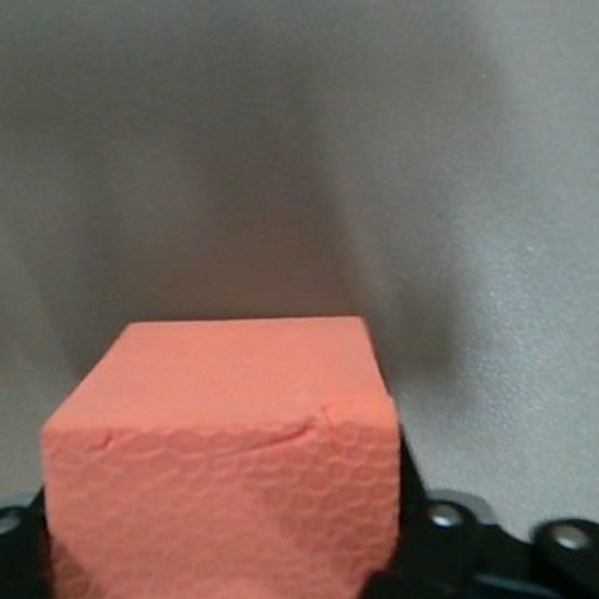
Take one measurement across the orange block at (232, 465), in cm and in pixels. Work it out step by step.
Actual size ≈ 5.8 cm
Edges: (44, 465), (397, 465)
Size in the image = 397 - 44 = 353 px
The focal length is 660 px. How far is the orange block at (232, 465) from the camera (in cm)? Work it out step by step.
Distance from the camera = focal length * actual size / size in the image = 660 * 5.8 / 353 = 10.8 cm
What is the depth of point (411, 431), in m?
0.167
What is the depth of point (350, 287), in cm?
16.5
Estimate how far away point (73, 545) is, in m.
0.109
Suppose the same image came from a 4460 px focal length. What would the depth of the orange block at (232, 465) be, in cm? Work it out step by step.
Distance from the camera = focal length * actual size / size in the image = 4460 * 5.8 / 353 = 73.3 cm
